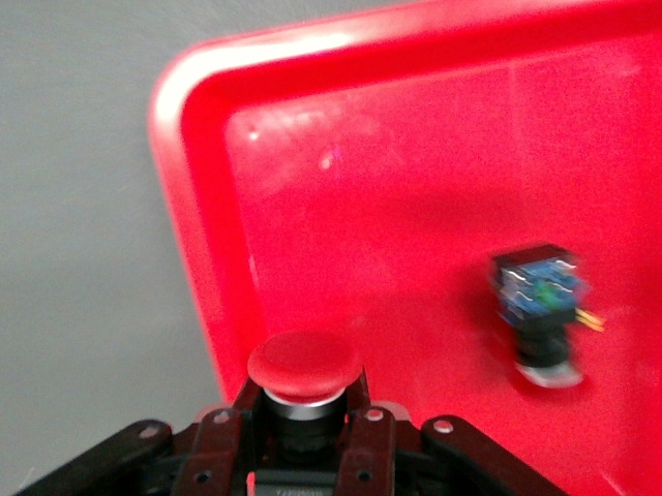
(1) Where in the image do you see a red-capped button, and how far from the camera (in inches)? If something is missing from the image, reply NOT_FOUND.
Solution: (304, 367), 5.1 inches
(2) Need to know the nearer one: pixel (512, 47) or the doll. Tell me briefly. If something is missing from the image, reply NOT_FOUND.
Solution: NOT_FOUND
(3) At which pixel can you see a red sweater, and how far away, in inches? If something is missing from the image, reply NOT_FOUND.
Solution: NOT_FOUND
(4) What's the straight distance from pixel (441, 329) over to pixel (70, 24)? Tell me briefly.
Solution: I'd say 9.7 inches.
